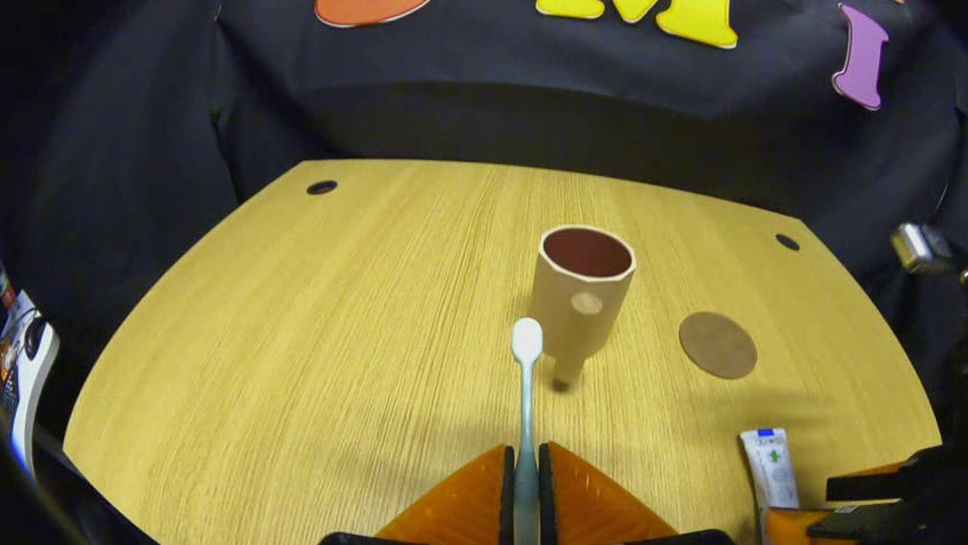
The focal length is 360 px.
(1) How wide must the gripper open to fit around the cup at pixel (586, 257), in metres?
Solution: 0.064 metres
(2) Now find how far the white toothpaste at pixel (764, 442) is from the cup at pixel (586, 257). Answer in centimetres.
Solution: 22.9 centimetres
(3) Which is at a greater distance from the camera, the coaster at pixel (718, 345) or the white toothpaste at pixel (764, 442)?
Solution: the coaster
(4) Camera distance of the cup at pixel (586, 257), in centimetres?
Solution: 29.0 centimetres
